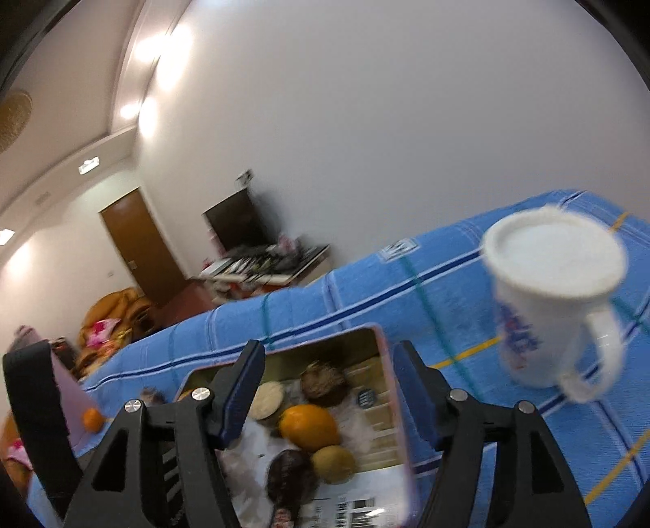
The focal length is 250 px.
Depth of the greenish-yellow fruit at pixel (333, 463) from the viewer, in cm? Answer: 11.5 centimetres.
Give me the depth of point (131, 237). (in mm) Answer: 3265 millimetres.
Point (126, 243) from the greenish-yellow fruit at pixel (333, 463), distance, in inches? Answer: 183.6 inches.
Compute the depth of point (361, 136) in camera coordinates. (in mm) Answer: 1018 millimetres.
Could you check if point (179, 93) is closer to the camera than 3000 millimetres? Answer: Yes.
